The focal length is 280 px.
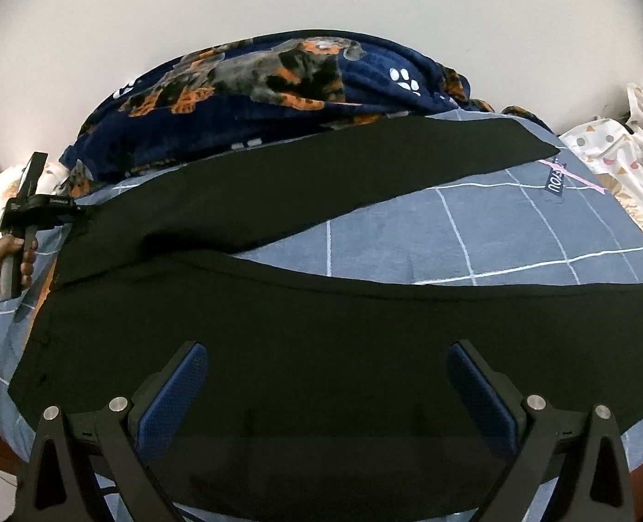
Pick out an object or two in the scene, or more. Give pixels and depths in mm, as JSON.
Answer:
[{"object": "blue checked bedsheet", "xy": [490, 233], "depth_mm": 244}, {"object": "dark blue dog-print blanket", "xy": [283, 81], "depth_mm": 349}]

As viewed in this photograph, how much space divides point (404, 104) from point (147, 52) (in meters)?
0.542

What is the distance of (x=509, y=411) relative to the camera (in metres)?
0.060

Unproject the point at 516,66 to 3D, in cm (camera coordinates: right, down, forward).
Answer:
(45.2, -45.5, 42.6)

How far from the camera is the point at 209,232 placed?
0.874ft

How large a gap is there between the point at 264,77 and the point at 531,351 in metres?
0.449

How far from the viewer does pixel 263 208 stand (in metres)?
0.294

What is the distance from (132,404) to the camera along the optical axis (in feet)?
0.216

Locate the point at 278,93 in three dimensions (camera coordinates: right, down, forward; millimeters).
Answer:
(-63, -241, 354)

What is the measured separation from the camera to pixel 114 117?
1.244 ft

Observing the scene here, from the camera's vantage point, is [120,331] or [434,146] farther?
[434,146]

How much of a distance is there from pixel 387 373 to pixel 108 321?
249mm

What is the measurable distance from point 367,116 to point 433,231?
25.1 cm

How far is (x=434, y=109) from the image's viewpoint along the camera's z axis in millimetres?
418

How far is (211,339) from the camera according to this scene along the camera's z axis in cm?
19.5

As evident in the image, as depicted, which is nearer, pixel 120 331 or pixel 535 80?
pixel 120 331

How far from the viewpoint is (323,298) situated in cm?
21.0
